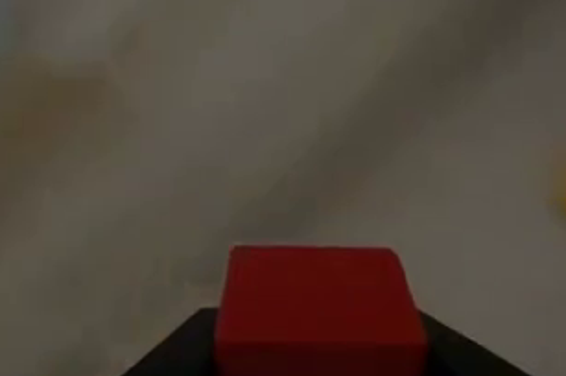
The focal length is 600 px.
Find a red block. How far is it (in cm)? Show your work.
Position in the image: (321, 336)
Edges: (218, 369), (420, 373)
Span in the image = √((420 - 218)² + (373 - 369)²) = 202 px
Physical span ≈ 3.0 cm
Depth = focal length · physical span / span in the image = 600 · 3.0 / 202 = 8.9 cm
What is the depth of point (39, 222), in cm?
23.4
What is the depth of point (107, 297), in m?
0.231
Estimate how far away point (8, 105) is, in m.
0.237
